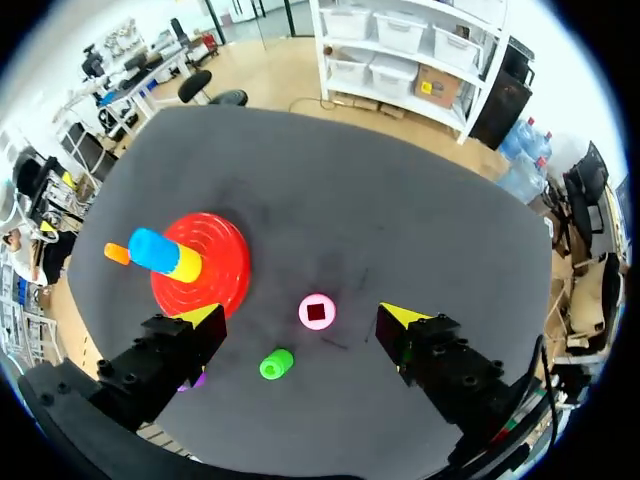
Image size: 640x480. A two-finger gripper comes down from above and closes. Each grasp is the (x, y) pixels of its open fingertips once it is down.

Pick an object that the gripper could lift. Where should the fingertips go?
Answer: [[264, 348], [294, 376]]

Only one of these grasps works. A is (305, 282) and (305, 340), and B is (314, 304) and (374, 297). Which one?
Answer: A

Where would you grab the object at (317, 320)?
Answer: [[314, 287], [322, 335]]

